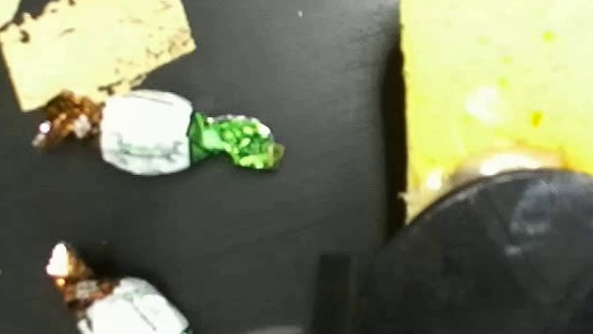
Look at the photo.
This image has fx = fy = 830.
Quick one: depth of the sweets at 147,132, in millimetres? 212 millimetres
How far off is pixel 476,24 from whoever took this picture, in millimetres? 183 millimetres
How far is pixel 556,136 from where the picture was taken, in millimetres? 180 millimetres
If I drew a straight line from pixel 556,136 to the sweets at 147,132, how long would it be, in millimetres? 99 millimetres
